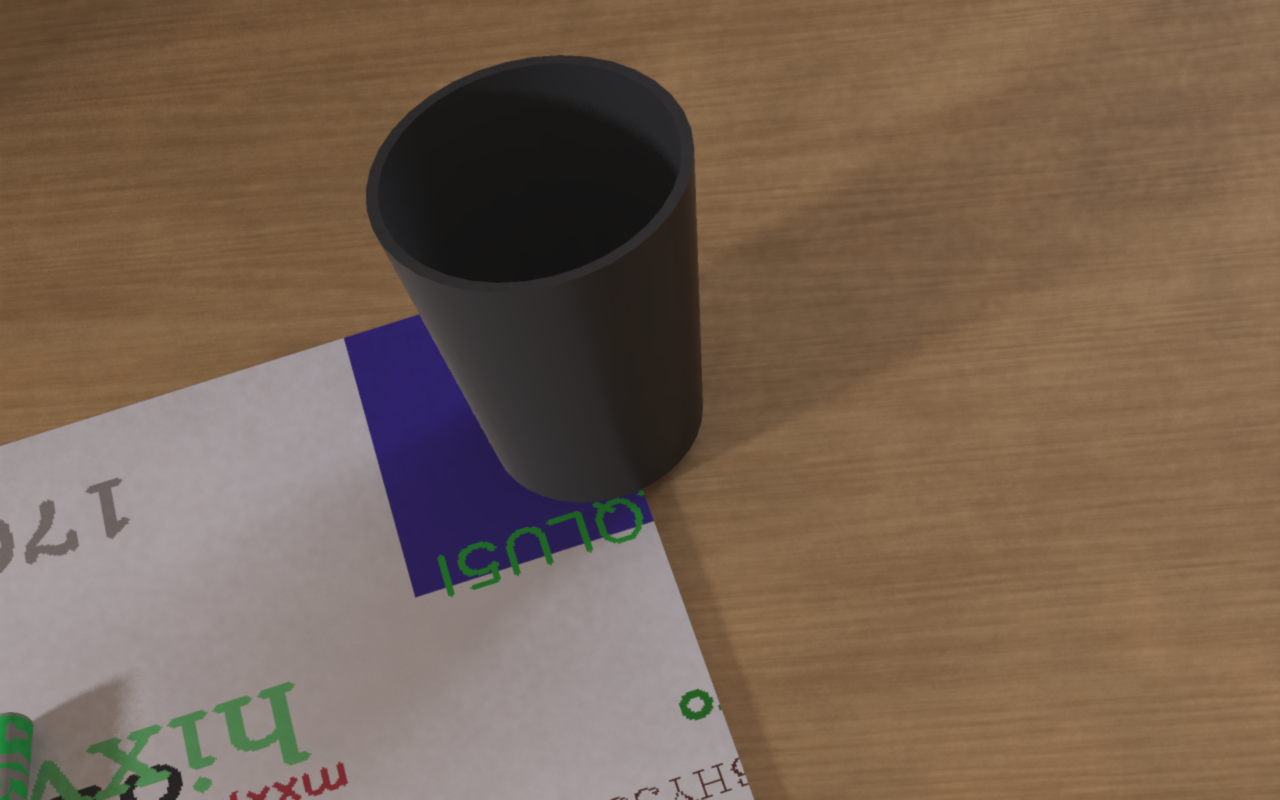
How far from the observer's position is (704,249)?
2.588ft

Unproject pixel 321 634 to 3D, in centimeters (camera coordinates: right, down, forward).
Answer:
(-8.0, 5.9, 71.9)

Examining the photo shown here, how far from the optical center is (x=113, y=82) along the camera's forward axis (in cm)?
87.9

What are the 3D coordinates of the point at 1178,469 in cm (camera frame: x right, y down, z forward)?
(13.4, 1.7, 71.1)

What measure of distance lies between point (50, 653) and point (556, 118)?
188mm

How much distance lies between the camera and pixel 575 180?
2.393 ft

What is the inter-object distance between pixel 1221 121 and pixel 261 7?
0.301 meters

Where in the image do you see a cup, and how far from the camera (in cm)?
(544, 206), 73.5 cm

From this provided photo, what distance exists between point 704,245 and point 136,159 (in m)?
0.183

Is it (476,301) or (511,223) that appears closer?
(476,301)

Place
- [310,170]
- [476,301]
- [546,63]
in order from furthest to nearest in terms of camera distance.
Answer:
[310,170]
[546,63]
[476,301]

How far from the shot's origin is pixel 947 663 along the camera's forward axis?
0.684 metres

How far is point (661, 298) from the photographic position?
681mm

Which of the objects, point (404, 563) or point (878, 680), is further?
point (404, 563)

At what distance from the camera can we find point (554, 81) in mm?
709

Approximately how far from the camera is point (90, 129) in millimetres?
866

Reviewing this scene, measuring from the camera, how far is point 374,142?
33.10 inches

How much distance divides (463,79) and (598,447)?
97 mm
